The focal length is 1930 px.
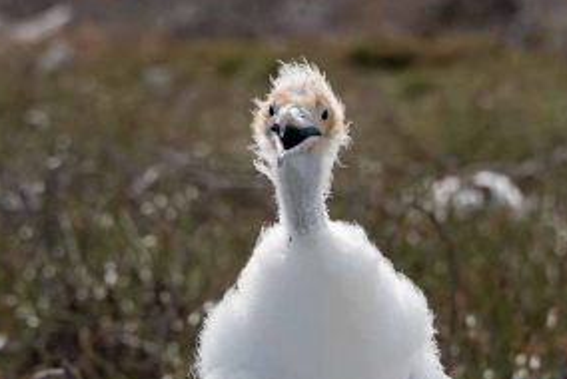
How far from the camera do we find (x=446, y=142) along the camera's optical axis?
31.8 ft

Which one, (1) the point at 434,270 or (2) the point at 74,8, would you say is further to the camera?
(2) the point at 74,8

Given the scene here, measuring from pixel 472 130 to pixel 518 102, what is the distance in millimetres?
1670

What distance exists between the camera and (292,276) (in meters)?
2.69

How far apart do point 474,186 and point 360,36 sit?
13673 millimetres

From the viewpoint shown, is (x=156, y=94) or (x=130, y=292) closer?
(x=130, y=292)

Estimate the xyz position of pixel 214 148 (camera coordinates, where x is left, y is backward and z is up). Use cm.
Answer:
(34, -969, 21)

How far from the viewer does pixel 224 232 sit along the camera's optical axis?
5715 millimetres

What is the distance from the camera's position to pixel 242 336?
272 cm

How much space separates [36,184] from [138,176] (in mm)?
372

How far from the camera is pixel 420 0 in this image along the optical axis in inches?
917

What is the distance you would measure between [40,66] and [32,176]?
6796 mm

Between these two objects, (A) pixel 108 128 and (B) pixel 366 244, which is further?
(A) pixel 108 128

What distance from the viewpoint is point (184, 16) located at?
24.5 metres

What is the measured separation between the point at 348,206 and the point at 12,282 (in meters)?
0.99

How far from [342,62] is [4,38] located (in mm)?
4709

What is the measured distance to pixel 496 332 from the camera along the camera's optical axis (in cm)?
479

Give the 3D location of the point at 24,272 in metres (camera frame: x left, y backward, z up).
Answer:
(0.72, -5.44, -0.23)

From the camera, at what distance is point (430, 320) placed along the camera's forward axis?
2855 millimetres

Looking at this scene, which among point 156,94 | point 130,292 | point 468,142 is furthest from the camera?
point 156,94

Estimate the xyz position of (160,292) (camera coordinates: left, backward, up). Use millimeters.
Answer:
(323, -5118, -270)

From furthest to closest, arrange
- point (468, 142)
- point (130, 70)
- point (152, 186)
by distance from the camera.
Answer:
point (130, 70)
point (468, 142)
point (152, 186)

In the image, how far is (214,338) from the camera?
280 centimetres
